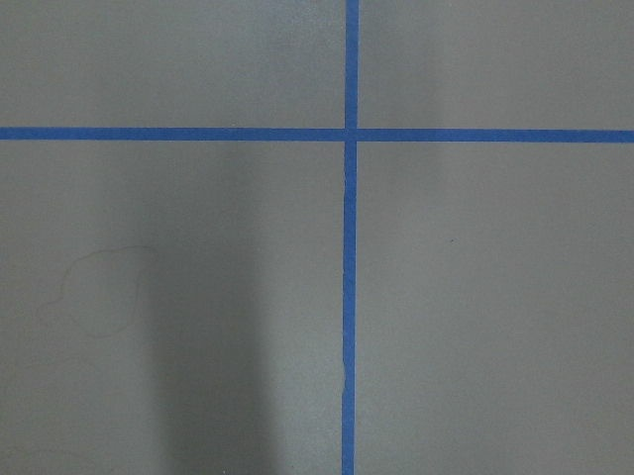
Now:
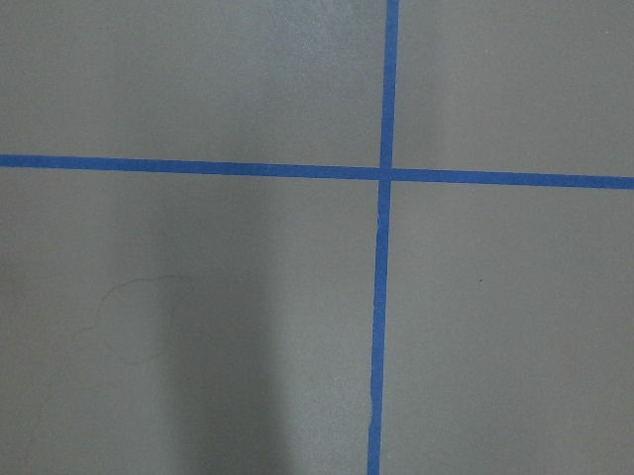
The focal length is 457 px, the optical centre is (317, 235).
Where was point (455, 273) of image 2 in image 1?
[425, 234]
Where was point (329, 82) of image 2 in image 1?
[290, 42]
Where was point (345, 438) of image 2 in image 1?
[318, 406]
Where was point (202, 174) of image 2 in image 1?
[163, 141]
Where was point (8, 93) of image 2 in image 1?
out of view
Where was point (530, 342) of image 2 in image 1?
[504, 302]
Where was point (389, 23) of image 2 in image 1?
out of view
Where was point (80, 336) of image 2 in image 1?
[45, 311]
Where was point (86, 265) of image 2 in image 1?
[48, 238]
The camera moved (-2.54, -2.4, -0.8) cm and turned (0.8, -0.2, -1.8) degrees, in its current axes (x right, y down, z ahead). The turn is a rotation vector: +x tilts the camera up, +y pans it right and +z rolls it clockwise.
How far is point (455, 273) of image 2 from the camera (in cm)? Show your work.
Match in image 1: (425, 234)
Lens distortion: small
Corrected for the turn = (425, 234) rotated by (-0.8, 0.2, 1.8) degrees = (427, 244)
Shift in y = 244 - 273 = -29 px
Pixels from centre = 244 - 235 = 9 px
Depth = (focal length * move down - pixels from centre * move ahead) / shift = (457 * (-2.4) - 9 * (-0.8)) / (-29) = (-1096.8 - (-7.2)) / (-29) = -1089.6 / (-29) = 37.6 cm
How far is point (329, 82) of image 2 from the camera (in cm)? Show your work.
Match in image 1: (290, 42)
Lens distortion: small
Corrected for the turn = (290, 42) rotated by (-0.8, 0.2, 1.8) degrees = (298, 49)
Shift in y = 49 - 82 = -33 px
Pixels from centre = 49 - 235 = -186 px
Depth = (focal length * move down - pixels from centre * move ahead) / shift = (457 * (-2.4) - (-186) * (-0.8)) / (-33) = (-1096.8 - 148.8) / (-33) = -1245.6 / (-33) = 37.7 cm
